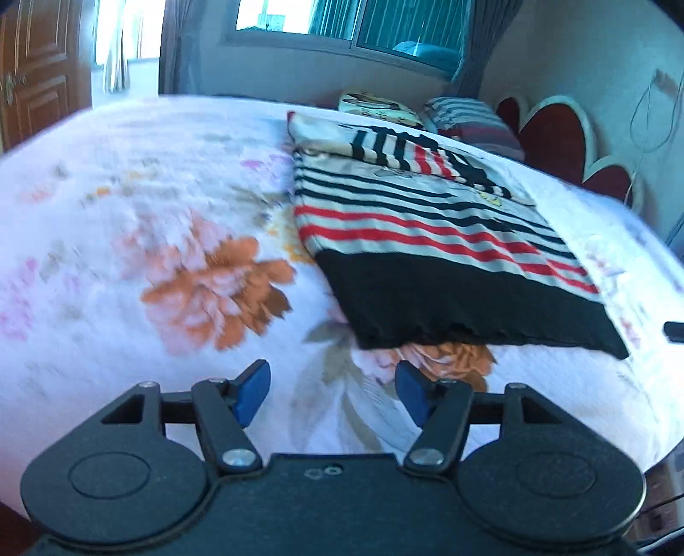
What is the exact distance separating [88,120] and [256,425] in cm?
67.6

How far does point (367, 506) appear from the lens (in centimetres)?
4.8

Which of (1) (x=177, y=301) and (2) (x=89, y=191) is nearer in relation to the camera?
(1) (x=177, y=301)

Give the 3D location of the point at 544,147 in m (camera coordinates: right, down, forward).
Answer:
(1.242, -0.836, 1.423)

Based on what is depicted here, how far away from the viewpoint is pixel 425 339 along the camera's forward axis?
0.714 ft

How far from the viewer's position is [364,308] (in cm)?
21.5

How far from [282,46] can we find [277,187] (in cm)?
185.5

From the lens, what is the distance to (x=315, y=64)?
1625mm

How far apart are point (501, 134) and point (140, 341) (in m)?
1.813

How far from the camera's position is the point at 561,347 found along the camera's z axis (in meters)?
0.241

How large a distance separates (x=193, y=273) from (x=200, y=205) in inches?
3.80

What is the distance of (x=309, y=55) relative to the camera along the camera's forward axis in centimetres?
158.0

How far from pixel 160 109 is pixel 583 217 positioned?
3.275 feet

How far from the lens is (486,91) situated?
1.727 meters

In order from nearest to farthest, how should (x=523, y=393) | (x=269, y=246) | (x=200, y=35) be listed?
(x=523, y=393) → (x=269, y=246) → (x=200, y=35)

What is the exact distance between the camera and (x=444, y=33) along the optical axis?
5.285ft

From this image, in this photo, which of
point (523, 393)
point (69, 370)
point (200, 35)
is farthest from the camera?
point (200, 35)

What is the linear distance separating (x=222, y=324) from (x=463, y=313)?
0.591 ft

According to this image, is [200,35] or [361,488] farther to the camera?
[200,35]

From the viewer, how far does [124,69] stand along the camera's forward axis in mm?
2262

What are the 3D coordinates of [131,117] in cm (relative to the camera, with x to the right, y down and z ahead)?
(-39.2, -33.3, 45.3)

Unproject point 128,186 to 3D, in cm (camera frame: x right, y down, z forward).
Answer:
(-22.3, -11.2, 28.0)
